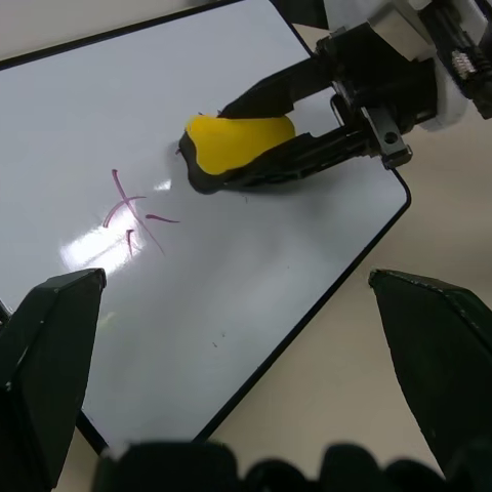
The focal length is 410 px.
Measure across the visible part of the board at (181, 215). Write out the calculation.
Actual size ≈ 19.0 cm
Edge pixels: (60, 52), (281, 349)
Apparent size = √((281 − 60)² + (349 − 52)²) = 370 px
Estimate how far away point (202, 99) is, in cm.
23.9
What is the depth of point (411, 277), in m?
0.092
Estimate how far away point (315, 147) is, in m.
0.195
